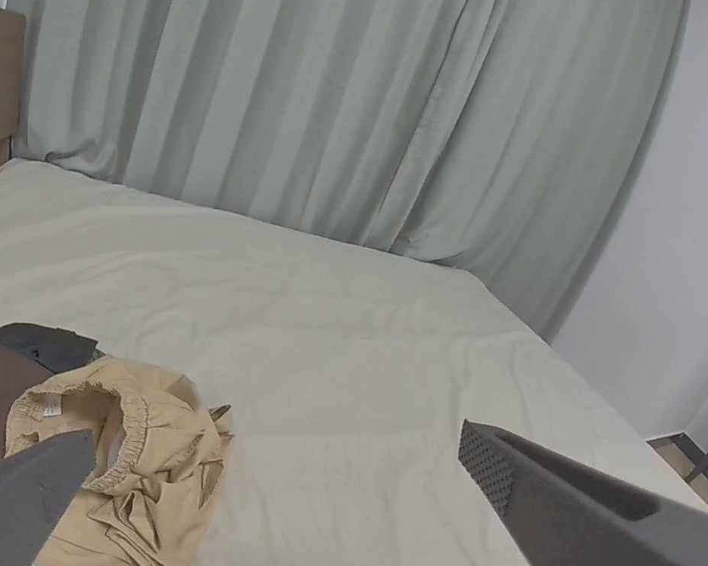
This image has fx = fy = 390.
Prompt: How big is the depth gap between the spot at <338, 94> and the spot at <376, 437> (feet)? Leave out the unit.
Response: 2.0

Prompt: Give me the depth of the spot at <275, 462>. Report lengths in feet. Leave out the unit.
Response: 1.7

Prompt: what is distance of the spot at <330, 213> to the camera
Report lengths in feet. Leave out the unit.
Response: 5.1

Prompt: whether the spot at <437, 216> is farther from the viewer than the spot at <170, 470>
True or false?
Response: True

Prompt: what is distance between the spot at <338, 94> and the spot at <170, 470>
Report lengths in feet. Leave out the unit.
Response: 4.1

Prompt: In this picture, how far from the camera is the spot at <543, 119> (feet)? Leave out the unit.
Response: 5.1

Prompt: Any idea how far the spot at <376, 437> is from the spot at <543, 119> (feet)? Leave out the unit.
Response: 5.0

Prompt: distance the spot at <437, 216> and the spot at <275, 462>
Report lengths in feet. Leave out the unit.
Response: 4.4

